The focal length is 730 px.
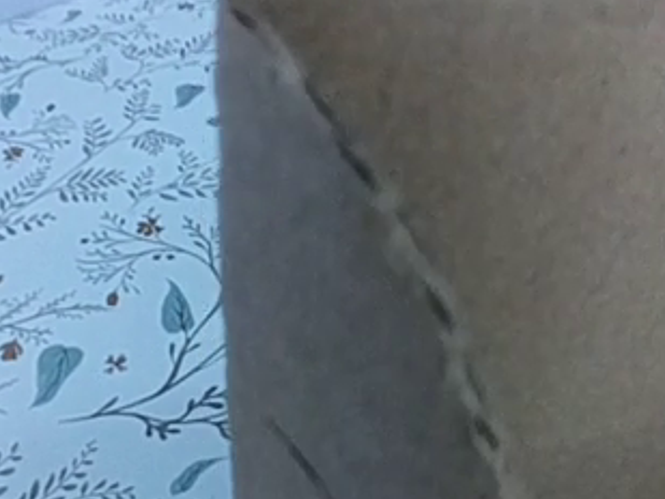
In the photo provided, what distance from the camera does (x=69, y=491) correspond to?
25.1 cm

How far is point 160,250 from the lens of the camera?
1.150 ft

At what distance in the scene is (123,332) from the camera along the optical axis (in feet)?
1.019

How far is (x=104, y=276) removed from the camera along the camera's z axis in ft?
1.100

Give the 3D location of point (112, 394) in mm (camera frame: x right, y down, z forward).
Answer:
(-90, 57, 285)

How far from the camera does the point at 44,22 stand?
534mm

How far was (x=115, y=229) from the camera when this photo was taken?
360mm

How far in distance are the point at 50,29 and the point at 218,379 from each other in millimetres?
365

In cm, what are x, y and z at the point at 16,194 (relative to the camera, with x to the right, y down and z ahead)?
(-17.2, -3.2, 37.6)

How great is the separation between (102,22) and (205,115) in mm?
167

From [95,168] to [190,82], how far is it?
107mm

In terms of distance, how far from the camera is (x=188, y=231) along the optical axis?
1.187 ft

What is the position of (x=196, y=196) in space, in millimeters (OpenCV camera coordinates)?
(-71, -28, 383)

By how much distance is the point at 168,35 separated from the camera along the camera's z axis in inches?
20.53

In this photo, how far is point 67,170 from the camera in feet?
1.290
